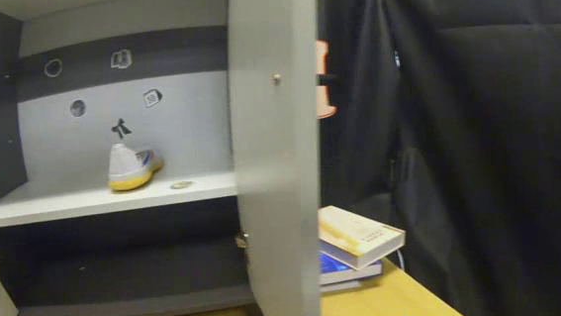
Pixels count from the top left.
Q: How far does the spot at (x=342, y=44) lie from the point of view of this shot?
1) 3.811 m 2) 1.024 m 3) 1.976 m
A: 2
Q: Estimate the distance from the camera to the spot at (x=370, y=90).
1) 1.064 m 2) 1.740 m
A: 1
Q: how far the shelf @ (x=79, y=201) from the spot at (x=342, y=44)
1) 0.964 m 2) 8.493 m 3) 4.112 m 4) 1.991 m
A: 1
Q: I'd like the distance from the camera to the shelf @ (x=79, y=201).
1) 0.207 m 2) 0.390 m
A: 2
